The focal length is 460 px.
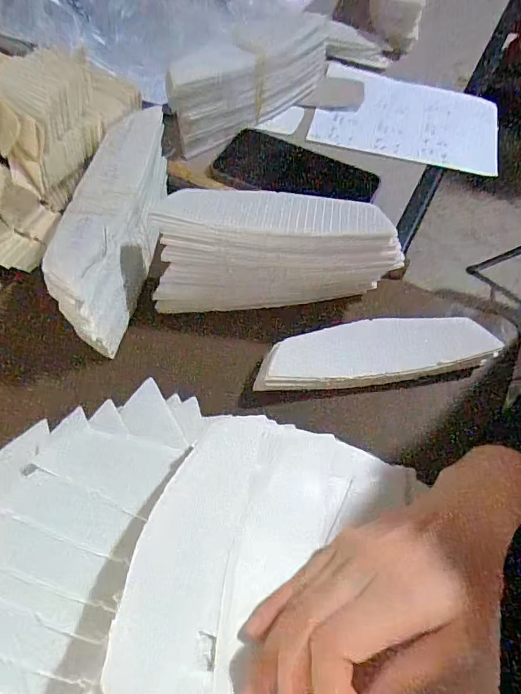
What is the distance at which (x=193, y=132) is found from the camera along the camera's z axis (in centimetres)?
45.8

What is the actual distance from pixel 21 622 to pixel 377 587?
0.206 meters

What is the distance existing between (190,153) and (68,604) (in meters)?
0.420

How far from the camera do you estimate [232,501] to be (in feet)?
0.931

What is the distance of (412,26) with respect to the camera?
57.1cm

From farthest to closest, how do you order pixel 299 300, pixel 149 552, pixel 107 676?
pixel 299 300 → pixel 149 552 → pixel 107 676

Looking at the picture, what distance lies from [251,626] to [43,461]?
0.173 meters

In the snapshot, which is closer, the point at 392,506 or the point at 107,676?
the point at 107,676

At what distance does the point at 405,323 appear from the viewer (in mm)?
375

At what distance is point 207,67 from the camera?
0.665m

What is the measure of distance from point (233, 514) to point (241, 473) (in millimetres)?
26

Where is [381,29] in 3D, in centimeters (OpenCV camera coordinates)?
(15.8, -41.4, 59.2)

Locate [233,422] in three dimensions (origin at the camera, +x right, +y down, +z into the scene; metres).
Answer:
(-0.019, 0.053, 0.317)

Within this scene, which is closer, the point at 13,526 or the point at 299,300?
the point at 13,526

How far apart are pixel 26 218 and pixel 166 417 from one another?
0.219 meters

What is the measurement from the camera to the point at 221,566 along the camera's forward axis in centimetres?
25.9

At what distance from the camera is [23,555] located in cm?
27.8

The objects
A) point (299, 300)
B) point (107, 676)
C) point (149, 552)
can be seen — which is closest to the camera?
point (107, 676)

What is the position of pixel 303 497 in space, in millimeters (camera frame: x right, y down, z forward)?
(27, 97, 294)

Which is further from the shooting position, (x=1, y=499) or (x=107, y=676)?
(x=1, y=499)

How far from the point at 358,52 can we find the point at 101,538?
632mm

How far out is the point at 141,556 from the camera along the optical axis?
0.251 metres

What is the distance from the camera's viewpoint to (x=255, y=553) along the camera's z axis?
0.268 metres
